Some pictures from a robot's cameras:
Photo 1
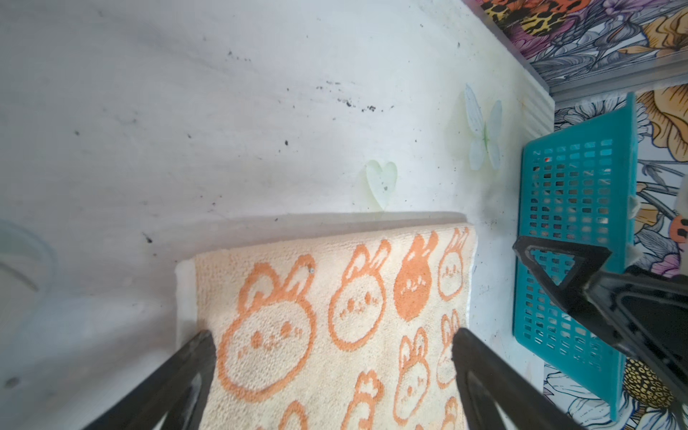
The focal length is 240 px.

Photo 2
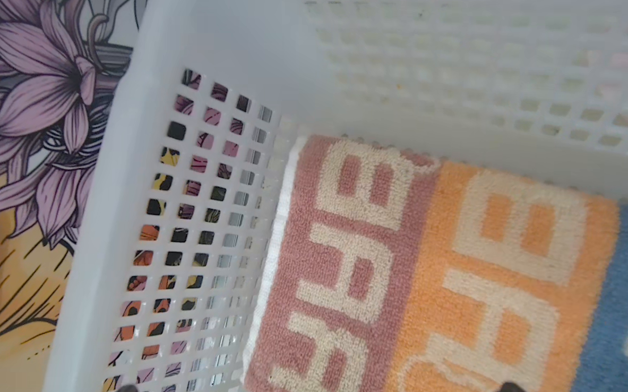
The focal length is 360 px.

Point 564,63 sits 11.6 cm from the camera.
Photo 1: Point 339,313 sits 14.4 cm from the camera.
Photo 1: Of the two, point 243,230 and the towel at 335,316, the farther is the towel at 335,316.
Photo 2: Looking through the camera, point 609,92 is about 11.9 cm away.
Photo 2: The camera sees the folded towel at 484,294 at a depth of 13.5 cm.
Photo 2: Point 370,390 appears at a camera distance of 14.9 cm.
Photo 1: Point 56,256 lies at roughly 7.8 cm from the camera.
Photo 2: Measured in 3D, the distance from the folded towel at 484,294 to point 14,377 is 22.6 cm.
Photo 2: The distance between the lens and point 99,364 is 14.6 cm.
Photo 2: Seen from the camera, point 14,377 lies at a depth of 18.0 cm.
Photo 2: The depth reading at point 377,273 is 15.3 cm.
